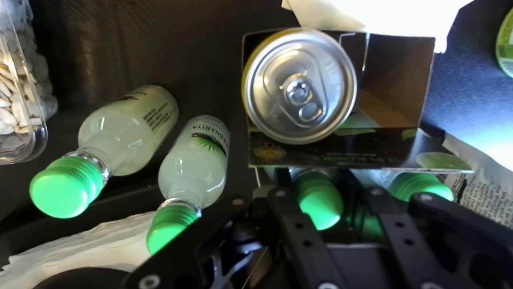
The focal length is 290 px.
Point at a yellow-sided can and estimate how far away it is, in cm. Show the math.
Pixel: (298, 73)
Edge pixels: (257, 127), (339, 45)
Apparent span = sqrt((339 - 257)^2 + (127 - 45)^2) = 116 px
True span: about 5.7 cm
Distance = focal length * true span / apparent span = 290 * 5.7 / 116 = 14.2 cm
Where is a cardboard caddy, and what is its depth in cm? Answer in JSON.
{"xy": [378, 141], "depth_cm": 17.5}
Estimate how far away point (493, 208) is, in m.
0.25
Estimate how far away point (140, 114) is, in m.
0.20
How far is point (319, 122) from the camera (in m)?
0.15
